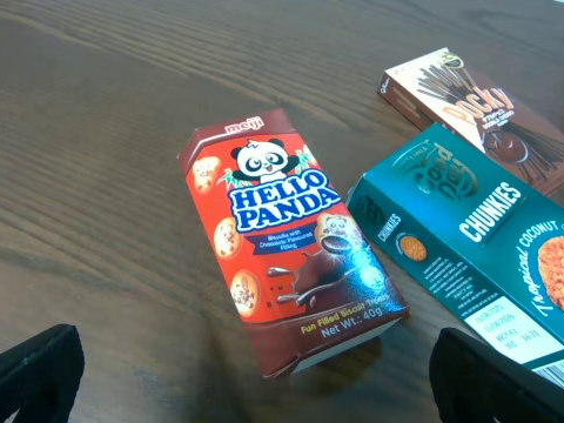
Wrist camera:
What's the fingertip-to-target distance if the target is the Hello Panda box at column 315, row 295?
(a) 0.050m
(b) 0.082m
b

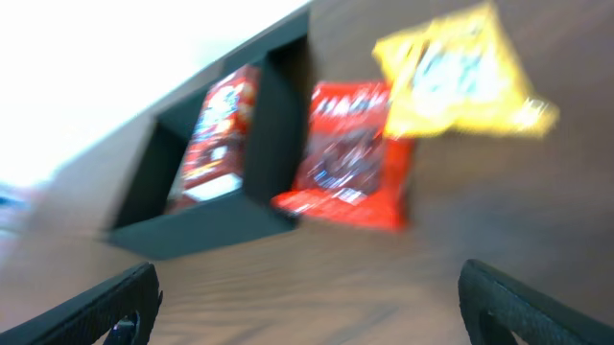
What's the fingertip-to-target distance if the target is the yellow bag at column 453, row 71?
(a) 0.411m
(b) 0.233m
(c) 0.132m
b

